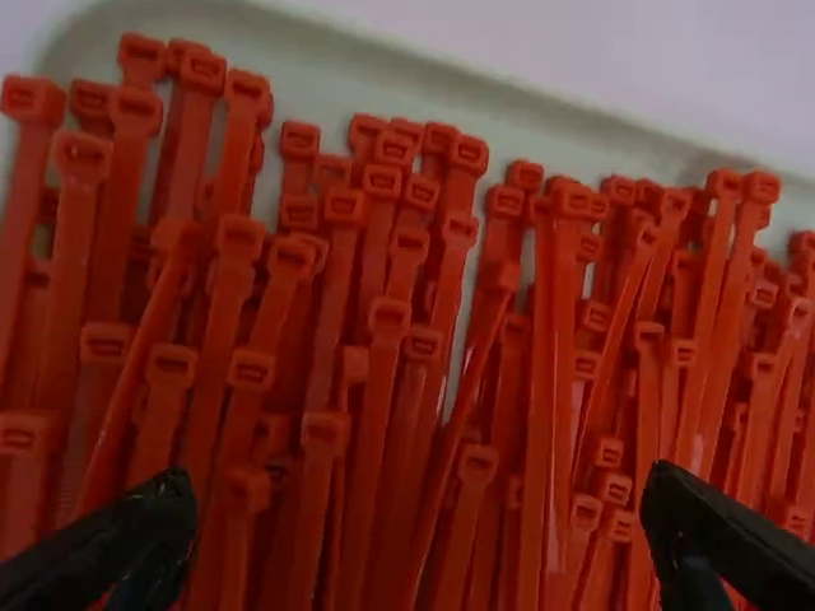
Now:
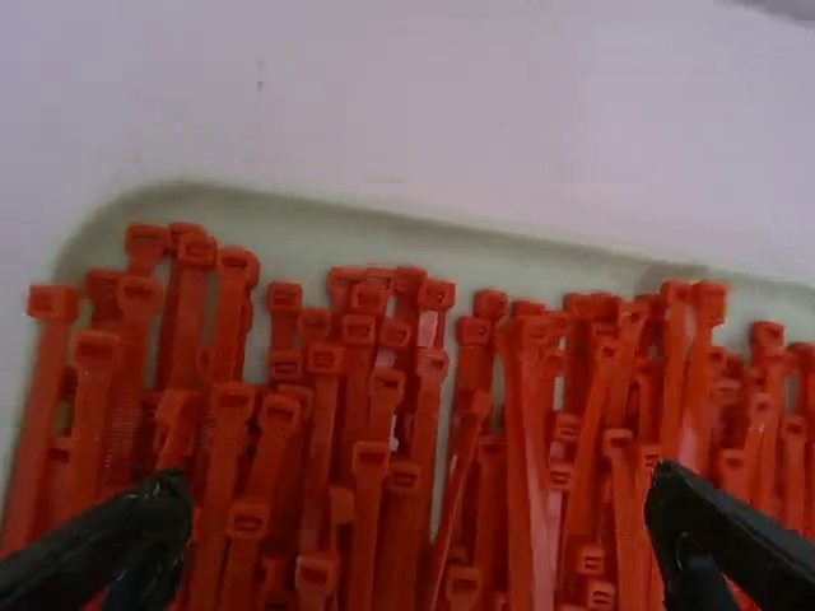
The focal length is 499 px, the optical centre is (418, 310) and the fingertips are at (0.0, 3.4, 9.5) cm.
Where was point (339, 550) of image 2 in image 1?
[349, 410]
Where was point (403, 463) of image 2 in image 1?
[423, 328]
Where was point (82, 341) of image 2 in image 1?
[67, 143]
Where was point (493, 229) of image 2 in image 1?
[536, 92]
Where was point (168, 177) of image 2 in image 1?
out of view
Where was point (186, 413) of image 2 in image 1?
[185, 247]
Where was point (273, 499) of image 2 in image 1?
[279, 350]
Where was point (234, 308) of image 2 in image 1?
[245, 140]
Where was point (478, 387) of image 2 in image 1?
[507, 260]
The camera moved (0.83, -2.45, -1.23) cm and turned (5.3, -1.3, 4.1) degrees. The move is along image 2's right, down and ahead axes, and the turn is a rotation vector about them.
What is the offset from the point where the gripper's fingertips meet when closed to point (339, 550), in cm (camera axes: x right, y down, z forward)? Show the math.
In image 1: (349, 410)
Lens distortion: small
With the camera's turn undone = (349, 410) rotated by (-5.3, 1.3, -4.1) degrees = (368, 463)
Shift in y = 463 − 550 = -87 px
Pixels from centre = 463 − 310 = 153 px
Depth = (focal length × move down − pixels from centre × move ahead) ÷ shift = (499 × (-2.45) − 153 × (-1.23)) ÷ (-87) = (-1222.55 − (-188.19)) ÷ (-87) = -1034.36 ÷ (-87) = 11.9 cm
Right of the camera = (x − centre x) × depth ÷ focal length = (339 − 418) × 11.9 ÷ 499 = -1.9 cm
Down from the camera = (y − centre y) × depth ÷ focal length = (550 − 310) × 11.9 ÷ 499 = 5.7 cm
Offset = (right, down, depth) − fingertips = (-1.9, 5.7, 11.9) − (0.0, 3.4, 9.5) = (-1.9, 2.3, 2.4) cm
Is that point where the fingertips would close? no
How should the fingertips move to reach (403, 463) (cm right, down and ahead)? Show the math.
In image 1: (423, 328)
Lens distortion: small
With the camera's turn undone = (423, 328) rotated by (-5.3, 1.3, -4.1) degrees = (437, 374)
Shift in y = 374 − 463 = -89 px
Pixels from centre = 374 − 310 = 64 px
Depth = (focal length × move down − pixels from centre × move ahead) ÷ shift = (499 × (-2.45) − 64 × (-1.23)) ÷ (-89) = (-1222.55 − (-78.72)) ÷ (-89) = -1143.83 ÷ (-89) = 12.9 cm
Right of the camera = (x − centre x) × depth ÷ focal length = (403 − 418) × 12.9 ÷ 499 = -0.4 cm
Down from the camera = (y − centre y) × depth ÷ focal length = (463 − 310) × 12.9 ÷ 499 = 4.0 cm
Offset = (right, down, depth) − fingertips = (-0.4, 4.0, 12.9) − (0.0, 3.4, 9.5) = (-0.4, 0.6, 3.4) cm
Is that point where the fingertips would close? no
